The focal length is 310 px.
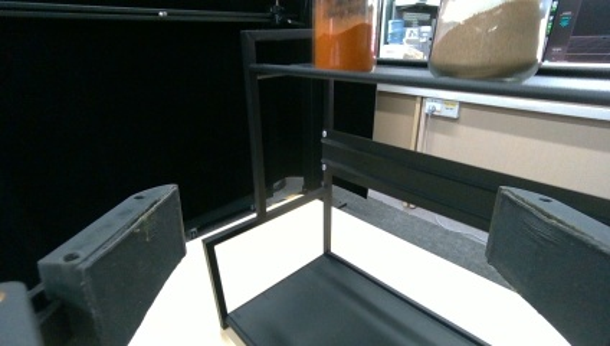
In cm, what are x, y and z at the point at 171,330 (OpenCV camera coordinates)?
(-16.7, 19.9, 39.3)

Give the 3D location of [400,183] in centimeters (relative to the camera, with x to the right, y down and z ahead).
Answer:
(11.1, 1.2, 36.2)

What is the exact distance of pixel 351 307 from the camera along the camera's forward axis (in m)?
0.414

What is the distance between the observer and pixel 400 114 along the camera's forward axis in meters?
1.779

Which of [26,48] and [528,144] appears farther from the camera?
[528,144]

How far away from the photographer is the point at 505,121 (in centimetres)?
140.8

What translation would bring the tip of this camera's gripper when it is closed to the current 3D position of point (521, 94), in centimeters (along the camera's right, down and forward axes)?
(10.0, -4.6, 4.3)

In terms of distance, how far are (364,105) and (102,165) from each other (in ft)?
3.717

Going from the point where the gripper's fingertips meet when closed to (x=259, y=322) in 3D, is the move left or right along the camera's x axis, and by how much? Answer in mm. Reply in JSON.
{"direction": "left", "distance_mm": 65}

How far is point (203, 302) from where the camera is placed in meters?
0.436

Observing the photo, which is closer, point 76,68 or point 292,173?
point 76,68

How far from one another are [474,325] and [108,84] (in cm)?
128.9

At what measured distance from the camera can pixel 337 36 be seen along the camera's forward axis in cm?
25.2

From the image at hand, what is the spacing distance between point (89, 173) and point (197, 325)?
1047 millimetres

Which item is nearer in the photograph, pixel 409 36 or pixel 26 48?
pixel 26 48

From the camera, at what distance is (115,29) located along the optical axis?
3.602ft

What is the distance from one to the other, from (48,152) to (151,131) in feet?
1.140

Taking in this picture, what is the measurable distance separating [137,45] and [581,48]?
2.022 meters

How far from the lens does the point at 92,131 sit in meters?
1.141

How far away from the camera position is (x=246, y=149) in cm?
163.5

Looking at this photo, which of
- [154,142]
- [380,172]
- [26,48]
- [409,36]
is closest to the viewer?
[380,172]

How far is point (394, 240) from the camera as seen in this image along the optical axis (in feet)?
1.845

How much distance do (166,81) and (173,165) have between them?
361mm

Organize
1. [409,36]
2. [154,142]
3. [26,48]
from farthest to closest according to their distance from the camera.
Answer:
[409,36] → [154,142] → [26,48]

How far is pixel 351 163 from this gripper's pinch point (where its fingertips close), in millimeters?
305

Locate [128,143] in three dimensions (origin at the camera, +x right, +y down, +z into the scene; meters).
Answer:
(-0.698, -0.117, 1.237)

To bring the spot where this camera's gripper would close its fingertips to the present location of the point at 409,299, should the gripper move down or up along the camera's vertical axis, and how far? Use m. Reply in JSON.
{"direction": "down", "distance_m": 0.162}
